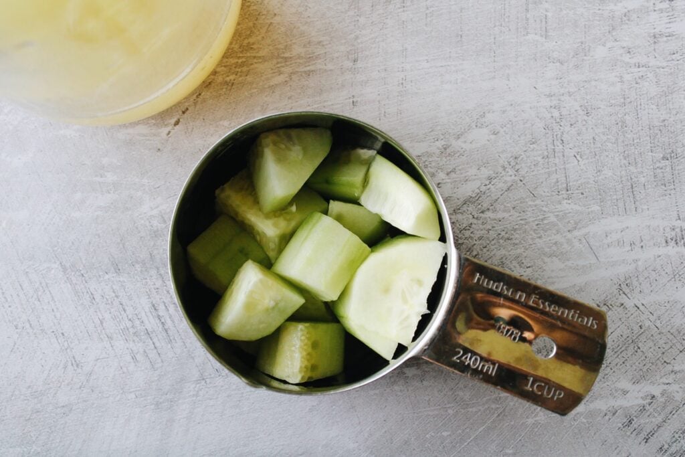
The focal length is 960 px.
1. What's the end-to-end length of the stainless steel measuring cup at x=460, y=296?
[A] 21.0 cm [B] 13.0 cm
[B] 13.0 cm
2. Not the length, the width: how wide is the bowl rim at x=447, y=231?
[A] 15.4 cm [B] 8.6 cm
[B] 8.6 cm
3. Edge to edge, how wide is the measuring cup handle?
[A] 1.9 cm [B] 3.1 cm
[B] 3.1 cm
